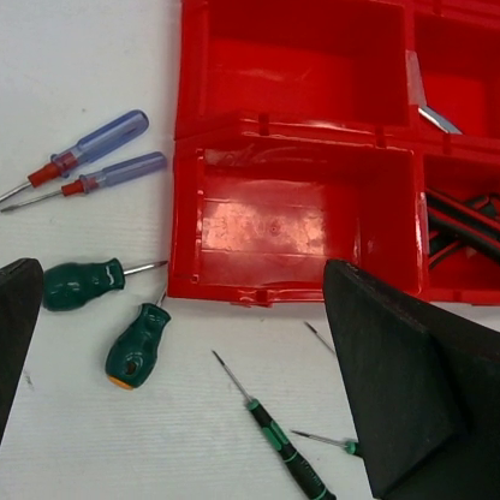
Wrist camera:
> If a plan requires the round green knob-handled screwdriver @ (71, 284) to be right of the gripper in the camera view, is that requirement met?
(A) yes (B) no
B
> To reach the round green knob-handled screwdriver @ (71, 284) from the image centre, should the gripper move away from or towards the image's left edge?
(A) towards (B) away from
A
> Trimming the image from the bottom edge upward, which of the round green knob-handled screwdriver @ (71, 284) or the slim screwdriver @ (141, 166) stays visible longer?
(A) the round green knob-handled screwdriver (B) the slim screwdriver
B
